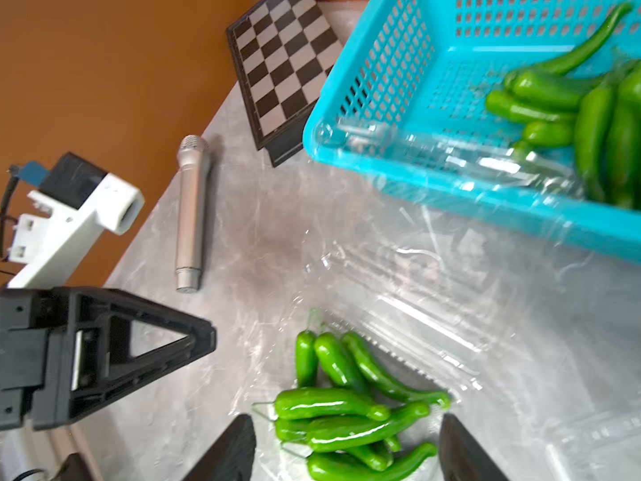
the pepper near [384, 382] offset from the fingertips along pointing direction (centimetres) = 12.4
the pepper near [384, 382] sideways correction (centimetres) = 3.3 right
gripper translation to the teal basket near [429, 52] (centimetres) = 9.7 right, 13.5 up, 35.7 forward
